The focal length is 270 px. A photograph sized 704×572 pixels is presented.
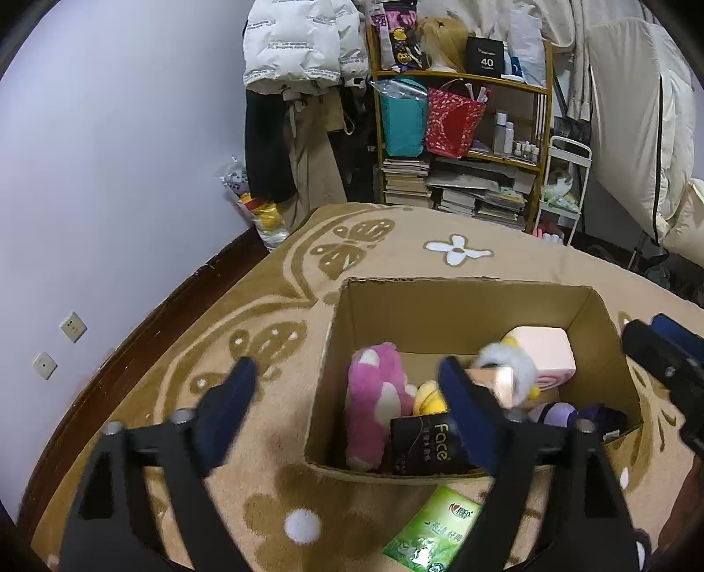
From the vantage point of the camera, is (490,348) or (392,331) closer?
(490,348)

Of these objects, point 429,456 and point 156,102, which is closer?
point 429,456

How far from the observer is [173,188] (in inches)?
33.32

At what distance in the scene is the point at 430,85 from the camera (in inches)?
30.99

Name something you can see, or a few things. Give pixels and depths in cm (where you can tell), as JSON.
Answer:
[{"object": "open brown cardboard box", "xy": [462, 308], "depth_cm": 22.0}, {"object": "green tissue pack", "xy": [434, 533]}]

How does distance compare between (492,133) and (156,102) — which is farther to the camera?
(492,133)

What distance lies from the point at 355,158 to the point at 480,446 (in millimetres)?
1202

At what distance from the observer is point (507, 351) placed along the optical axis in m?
0.190

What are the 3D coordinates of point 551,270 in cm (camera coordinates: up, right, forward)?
(2.9, 34.4, 36.5)

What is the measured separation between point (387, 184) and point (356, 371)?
3.366ft

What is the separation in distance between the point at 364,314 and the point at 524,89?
41.89 inches

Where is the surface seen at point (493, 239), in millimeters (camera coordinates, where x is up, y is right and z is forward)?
(87, 265, 440)

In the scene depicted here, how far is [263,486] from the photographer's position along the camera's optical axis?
0.188 m

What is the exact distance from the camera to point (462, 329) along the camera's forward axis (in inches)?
9.43

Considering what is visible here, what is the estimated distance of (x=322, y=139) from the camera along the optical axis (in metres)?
0.967

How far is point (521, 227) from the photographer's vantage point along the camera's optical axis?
0.994 metres

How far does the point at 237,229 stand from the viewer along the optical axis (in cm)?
120.2

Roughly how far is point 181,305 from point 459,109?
1.331m
